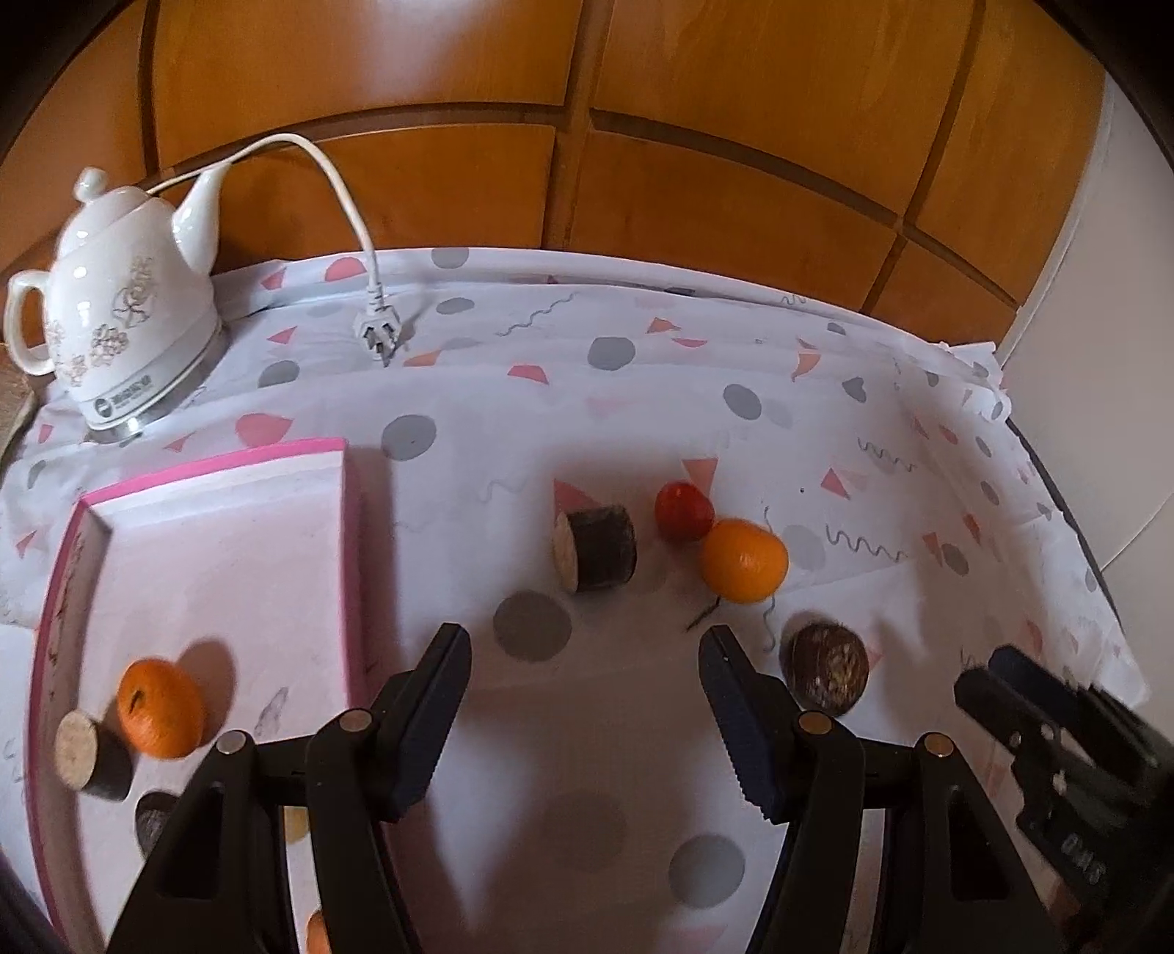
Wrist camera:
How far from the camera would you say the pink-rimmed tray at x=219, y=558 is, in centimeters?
15.8 centimeters
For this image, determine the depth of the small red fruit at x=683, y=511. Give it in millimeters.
203 millimeters
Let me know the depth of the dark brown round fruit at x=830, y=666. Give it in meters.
0.161 meters
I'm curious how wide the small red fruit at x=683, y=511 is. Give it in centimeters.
2.7 centimeters
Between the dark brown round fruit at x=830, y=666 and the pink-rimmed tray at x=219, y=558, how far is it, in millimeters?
275 millimeters
